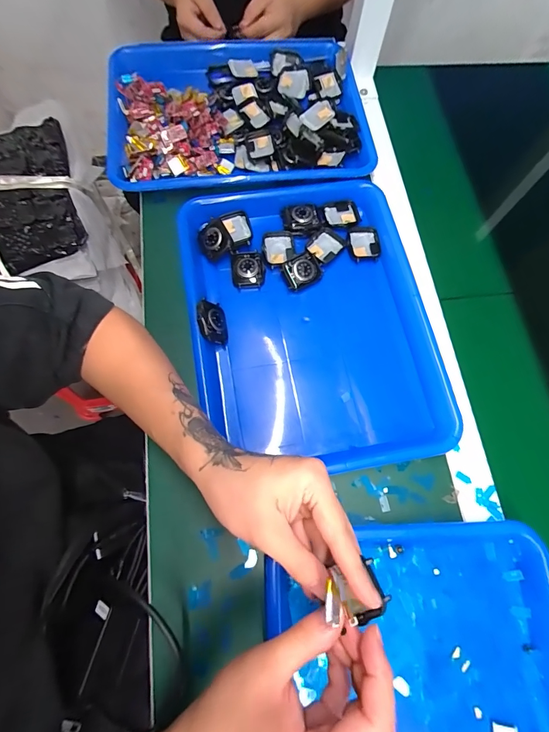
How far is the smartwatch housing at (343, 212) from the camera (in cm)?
46.1
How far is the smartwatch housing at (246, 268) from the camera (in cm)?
43.1
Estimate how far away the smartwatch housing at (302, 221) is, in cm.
44.8
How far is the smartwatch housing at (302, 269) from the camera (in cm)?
42.7
